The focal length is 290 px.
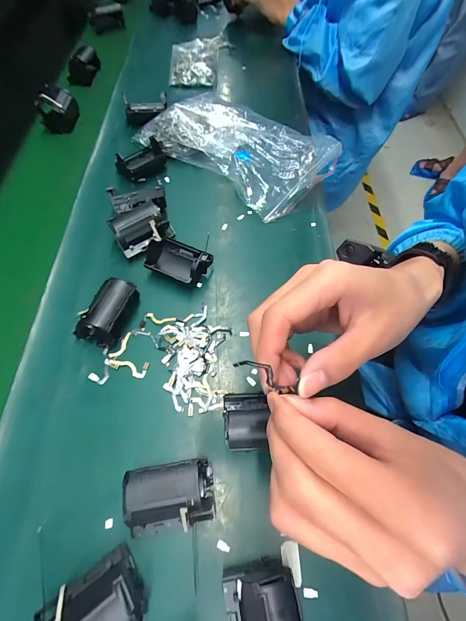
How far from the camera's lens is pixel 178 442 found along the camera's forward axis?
28.7 cm

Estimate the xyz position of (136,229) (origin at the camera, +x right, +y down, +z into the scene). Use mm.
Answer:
(-119, -100, 358)

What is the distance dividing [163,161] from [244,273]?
0.752 feet

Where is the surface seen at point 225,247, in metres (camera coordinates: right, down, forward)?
(-0.011, -0.086, 0.395)

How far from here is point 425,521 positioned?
0.115 metres

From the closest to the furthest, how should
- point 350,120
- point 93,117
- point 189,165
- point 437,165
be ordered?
point 189,165
point 93,117
point 350,120
point 437,165

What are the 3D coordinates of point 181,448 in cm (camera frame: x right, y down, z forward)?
(-5.1, 13.6, 28.5)

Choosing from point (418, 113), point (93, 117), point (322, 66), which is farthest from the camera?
point (418, 113)

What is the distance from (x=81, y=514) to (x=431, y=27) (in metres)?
0.993

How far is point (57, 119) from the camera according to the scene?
47.9 cm

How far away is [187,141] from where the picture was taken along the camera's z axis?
449 millimetres

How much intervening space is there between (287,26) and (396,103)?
0.314 m

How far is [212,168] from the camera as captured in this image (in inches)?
16.44

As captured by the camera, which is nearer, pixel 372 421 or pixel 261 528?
pixel 372 421

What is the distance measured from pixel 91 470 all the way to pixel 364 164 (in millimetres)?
918

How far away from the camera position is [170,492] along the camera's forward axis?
229 mm

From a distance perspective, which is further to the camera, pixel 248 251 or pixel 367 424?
pixel 248 251

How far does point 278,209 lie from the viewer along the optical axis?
41.0 centimetres

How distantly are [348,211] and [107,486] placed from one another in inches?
60.80

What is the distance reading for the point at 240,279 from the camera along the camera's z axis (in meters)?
0.373

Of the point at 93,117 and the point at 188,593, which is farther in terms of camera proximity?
the point at 93,117

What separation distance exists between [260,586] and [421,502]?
157mm

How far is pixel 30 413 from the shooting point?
0.930 feet
